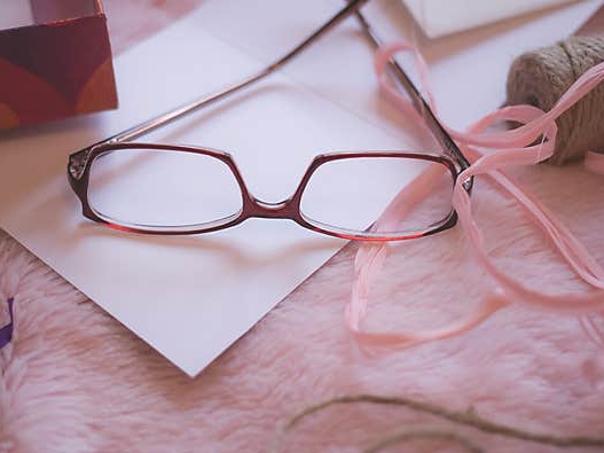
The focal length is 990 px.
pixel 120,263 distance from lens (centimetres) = 32.8
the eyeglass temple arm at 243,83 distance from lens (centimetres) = 36.7
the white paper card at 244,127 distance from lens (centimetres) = 36.0
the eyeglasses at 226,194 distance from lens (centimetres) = 34.4
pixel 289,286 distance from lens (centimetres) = 32.2
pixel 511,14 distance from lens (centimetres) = 37.9
